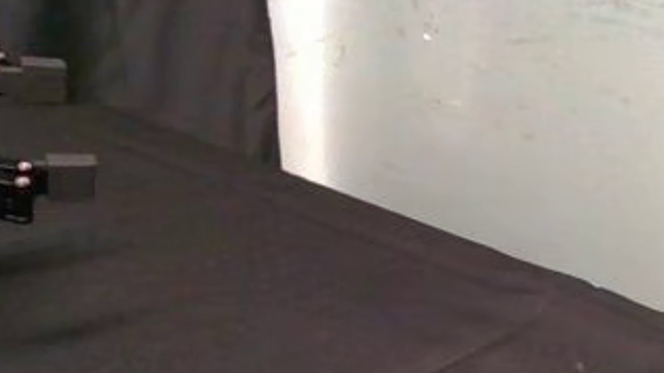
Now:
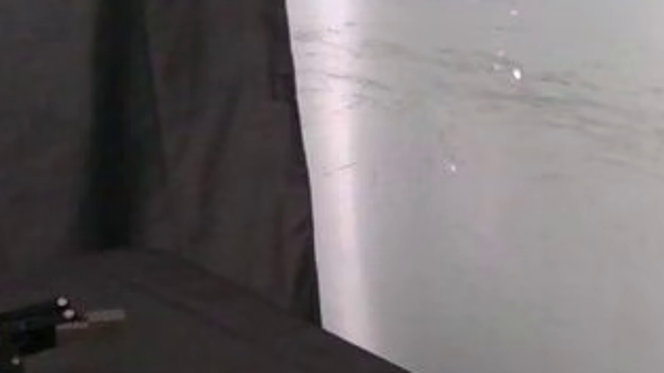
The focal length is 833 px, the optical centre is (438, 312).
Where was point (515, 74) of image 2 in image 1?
out of view
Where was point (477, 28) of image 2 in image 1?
out of view
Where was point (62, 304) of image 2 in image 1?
out of view
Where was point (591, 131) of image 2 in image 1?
out of view
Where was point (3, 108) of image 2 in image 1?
out of view
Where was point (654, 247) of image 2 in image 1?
[640, 109]
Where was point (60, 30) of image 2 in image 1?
out of view
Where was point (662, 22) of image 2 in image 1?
out of view
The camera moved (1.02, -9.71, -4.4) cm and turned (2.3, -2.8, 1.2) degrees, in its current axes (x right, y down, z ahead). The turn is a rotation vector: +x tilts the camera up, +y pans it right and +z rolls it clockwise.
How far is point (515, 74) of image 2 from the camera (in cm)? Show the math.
In image 1: out of view, so can't triangulate
Estimated depth ≈ 85.1 cm
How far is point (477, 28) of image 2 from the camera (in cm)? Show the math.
In image 1: out of view, so can't triangulate
Estimated depth ≈ 86.8 cm
